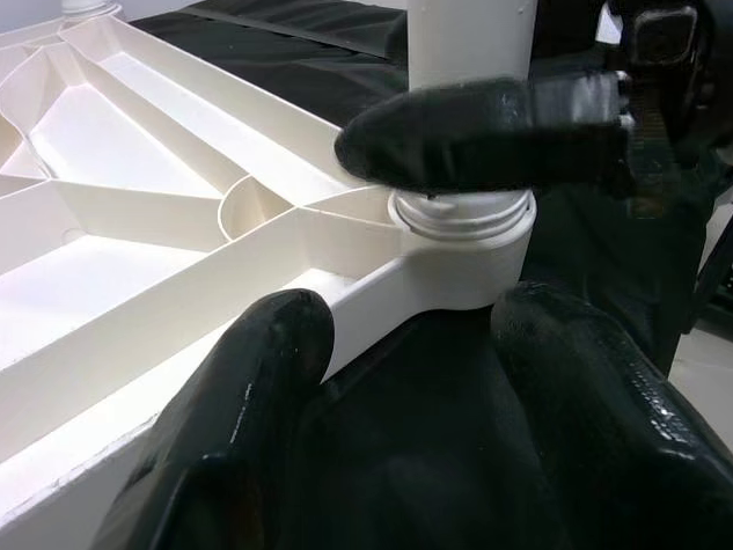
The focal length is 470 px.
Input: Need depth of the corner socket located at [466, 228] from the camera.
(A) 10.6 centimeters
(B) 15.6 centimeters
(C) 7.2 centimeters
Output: (B)
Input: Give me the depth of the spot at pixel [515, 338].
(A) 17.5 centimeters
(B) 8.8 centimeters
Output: (B)
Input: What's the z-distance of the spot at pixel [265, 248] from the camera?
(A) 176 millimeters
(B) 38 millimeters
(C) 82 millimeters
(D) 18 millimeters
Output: (A)
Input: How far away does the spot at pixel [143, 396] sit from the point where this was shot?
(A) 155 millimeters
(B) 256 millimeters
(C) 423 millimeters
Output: (A)
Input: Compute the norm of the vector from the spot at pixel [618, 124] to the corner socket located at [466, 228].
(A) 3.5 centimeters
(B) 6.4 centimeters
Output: (B)
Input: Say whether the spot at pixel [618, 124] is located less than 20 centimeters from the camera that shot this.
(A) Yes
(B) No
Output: (A)
